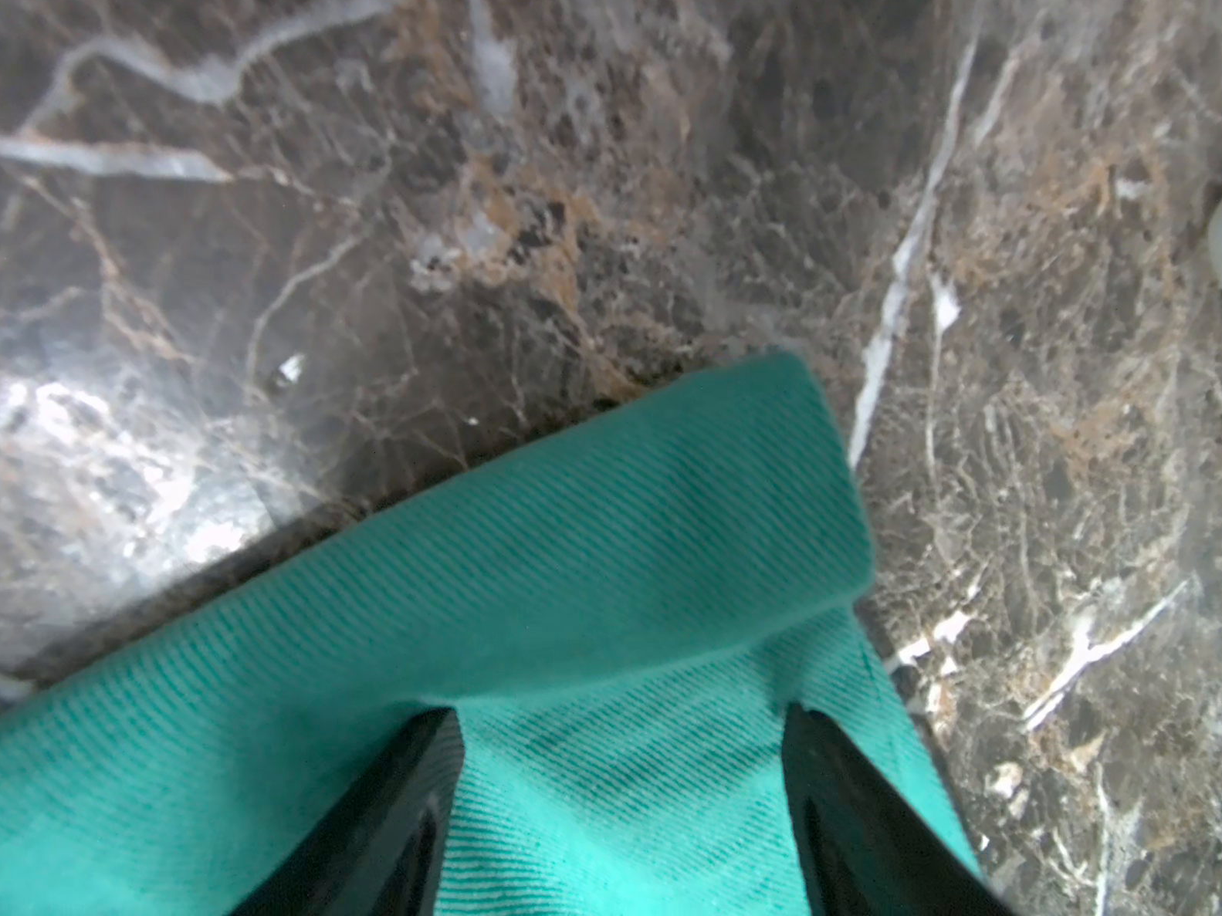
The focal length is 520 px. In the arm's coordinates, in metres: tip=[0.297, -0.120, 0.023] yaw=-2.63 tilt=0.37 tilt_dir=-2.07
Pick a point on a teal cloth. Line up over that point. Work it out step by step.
Teal cloth: pixel (610, 593)
Going straight down, the gripper lands at: (612, 720)
Offset right in the image ≈ -0.001 m
Offset up in the image ≈ 0.028 m
Image right, in the arm's axes = (cos(yaw), sin(yaw)) = (cos(-2.63), sin(-2.63)) = (-0.872, -0.490)
Image up, in the arm's axes = (-sin(yaw), cos(yaw)) = (0.490, -0.872)
Move = offset right × image right + offset up × image up = -0.001 × (-0.872, -0.490) + 0.028 × (0.490, -0.872) = (0.015, -0.024) m
New position = tip + move = (0.297, -0.120) + (0.015, -0.024) = (0.312, -0.144) m
Length of the move = √(0.015² + (-0.024)²) = 0.028 m
Lined up already (within 0.02 m)? 0.028 ≥ 0.02, so no
